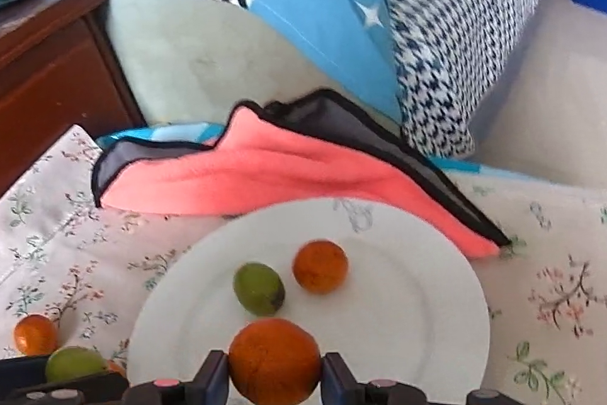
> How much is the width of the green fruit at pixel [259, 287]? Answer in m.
About 0.03 m across.
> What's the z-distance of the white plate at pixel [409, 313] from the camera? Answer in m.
It's 0.25 m away.
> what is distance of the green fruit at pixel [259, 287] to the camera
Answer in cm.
It's 26 cm away.
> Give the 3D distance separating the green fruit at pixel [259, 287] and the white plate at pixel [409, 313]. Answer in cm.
I'd say 9 cm.
